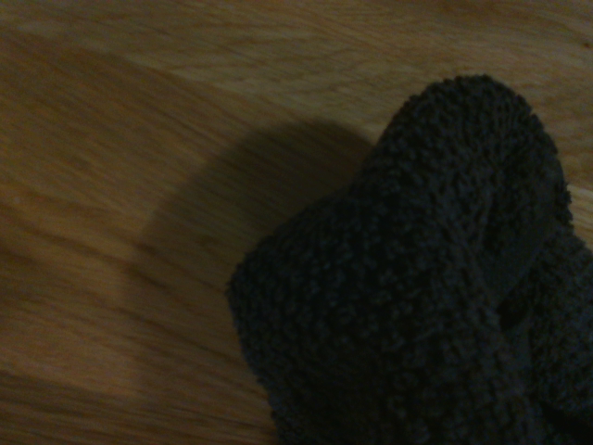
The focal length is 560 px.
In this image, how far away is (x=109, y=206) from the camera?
17.4cm

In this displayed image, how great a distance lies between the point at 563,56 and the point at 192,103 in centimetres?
14.4

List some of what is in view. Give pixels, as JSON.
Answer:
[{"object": "cloth", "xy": [416, 298]}]

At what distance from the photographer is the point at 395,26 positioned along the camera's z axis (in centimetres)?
21.1

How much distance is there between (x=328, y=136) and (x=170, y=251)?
0.066 meters

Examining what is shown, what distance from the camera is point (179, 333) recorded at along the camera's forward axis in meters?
0.167

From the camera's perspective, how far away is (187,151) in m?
0.183

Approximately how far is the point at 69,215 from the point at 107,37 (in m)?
0.063

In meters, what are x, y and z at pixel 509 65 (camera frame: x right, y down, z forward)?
(0.080, -0.058, 0.214)

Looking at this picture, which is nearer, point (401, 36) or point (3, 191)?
point (3, 191)

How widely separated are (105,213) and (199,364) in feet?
0.178

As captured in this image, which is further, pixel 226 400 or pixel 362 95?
pixel 362 95

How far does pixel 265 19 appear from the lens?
0.666 ft

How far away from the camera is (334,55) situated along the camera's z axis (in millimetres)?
203

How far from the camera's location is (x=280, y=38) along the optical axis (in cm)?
20.2

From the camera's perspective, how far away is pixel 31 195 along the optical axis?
171 mm

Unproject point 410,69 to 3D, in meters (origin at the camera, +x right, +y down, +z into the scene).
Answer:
(0.041, -0.054, 0.207)
